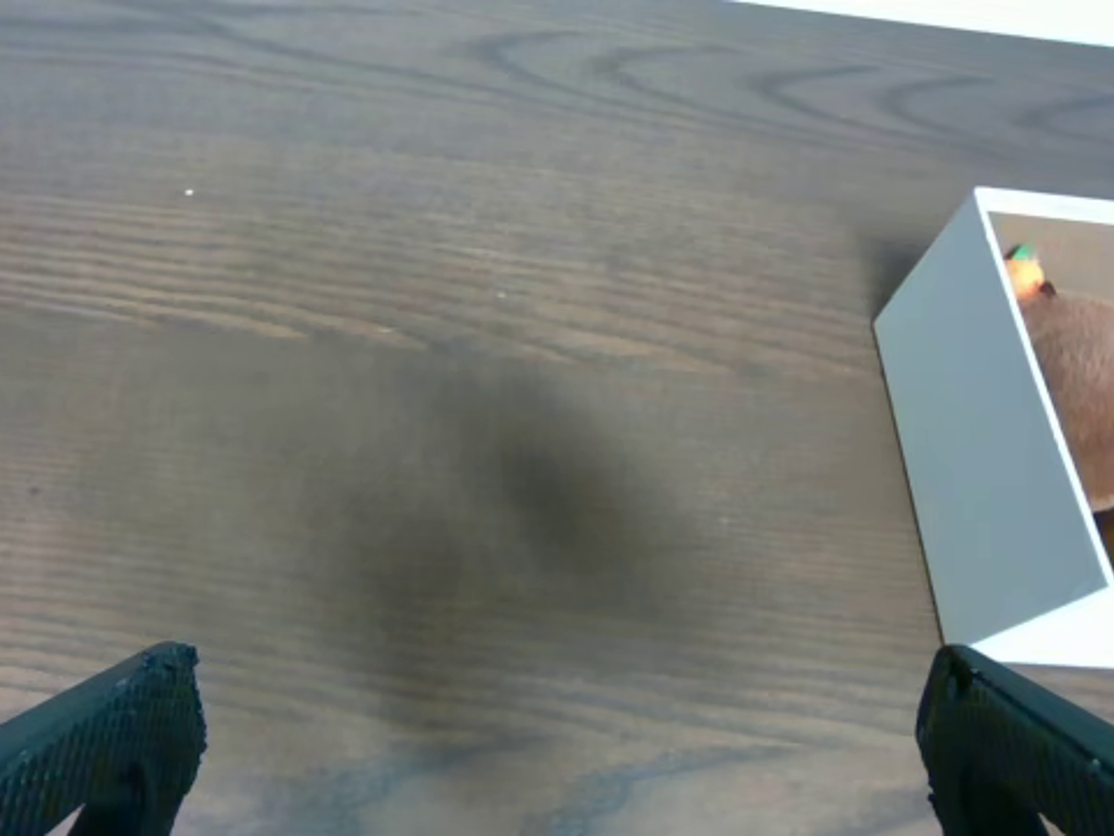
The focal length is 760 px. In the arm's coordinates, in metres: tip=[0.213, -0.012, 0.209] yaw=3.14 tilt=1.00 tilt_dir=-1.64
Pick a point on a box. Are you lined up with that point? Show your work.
Box: pixel (1038, 604)
Where the gripper would land if lowered straight down: (483, 810)
Offset right in the picture ~ 0.197 m
Offset up in the picture ~ 0.065 m
Picture right, in the arm's axes = (cos(yaw), sin(yaw)) = (cos(3.14), sin(3.14)) = (-1.000, 0.002)
Picture up, in the arm's axes = (-sin(yaw), cos(yaw)) = (-0.002, -1.000)
Move = offset right * picture right + offset up * picture up = 0.197 * (-1.000, 0.002) + 0.065 * (-0.002, -1.000) = (-0.197, -0.065) m
Target = tip + move = (0.213, -0.012) + (-0.197, -0.065) = (0.016, -0.077) m
Length of the move = sqrt((-0.197)**2 + (-0.065)**2) = 0.207 m
Lined up (within 0.02 m)? 0.207 >= 0.02, so no
